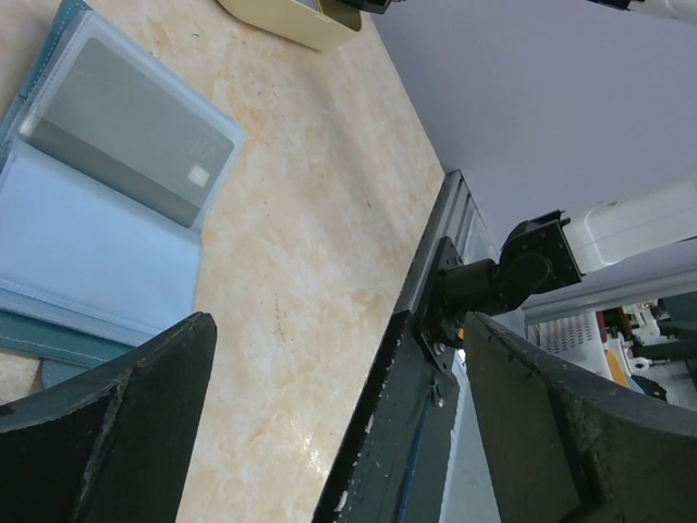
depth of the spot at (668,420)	0.068 metres
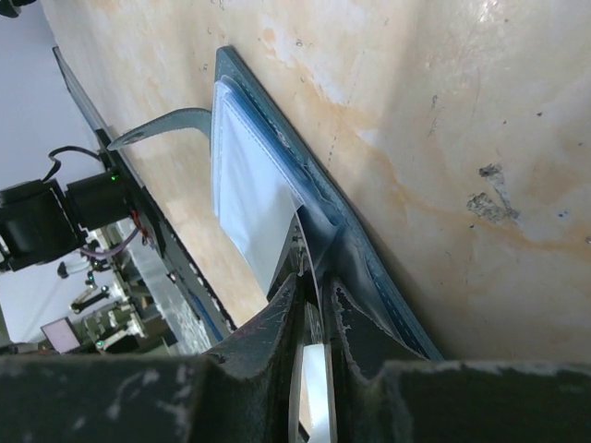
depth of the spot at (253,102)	0.140 metres
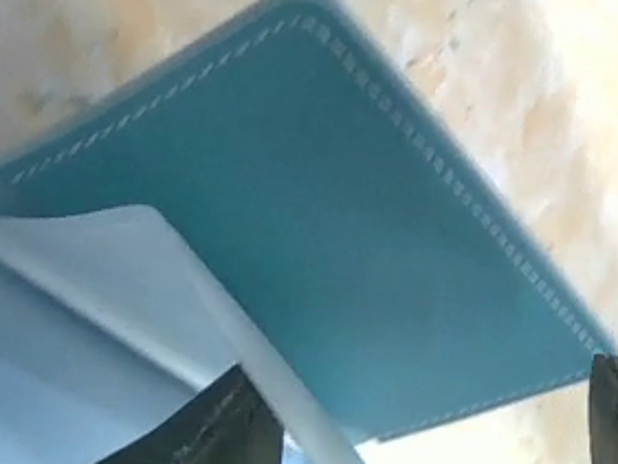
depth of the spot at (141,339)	0.181 metres
